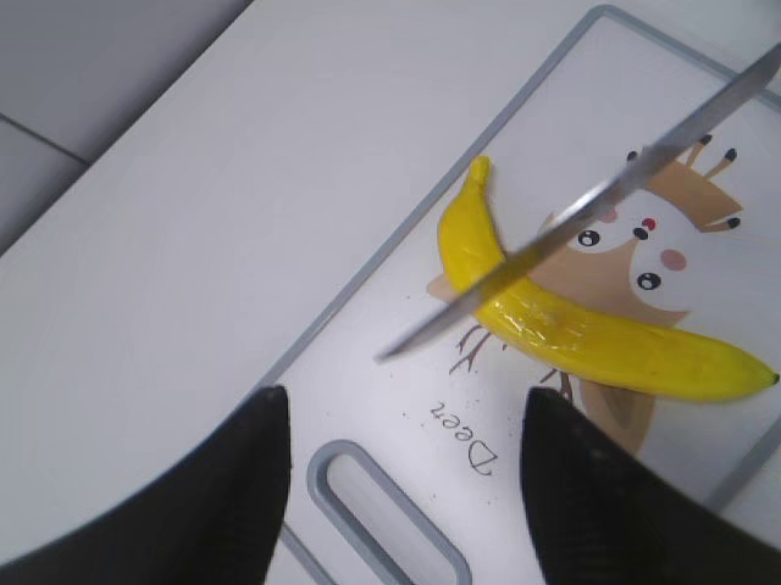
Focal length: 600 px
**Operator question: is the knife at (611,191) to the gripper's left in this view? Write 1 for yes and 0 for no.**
0

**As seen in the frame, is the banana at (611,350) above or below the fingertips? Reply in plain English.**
The banana at (611,350) appears above the fingertips in the frame.

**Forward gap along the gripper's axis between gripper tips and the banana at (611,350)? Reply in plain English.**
Looking down the gripper's axis, the fingertips are behind the banana at (611,350) by 15.9 cm.

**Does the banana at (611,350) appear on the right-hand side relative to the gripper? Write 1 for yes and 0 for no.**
1

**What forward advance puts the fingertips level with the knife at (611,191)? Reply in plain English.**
Along the gripper's pointing direction, the knife at (611,191) lies ahead of the fingertips by 23.4 cm.

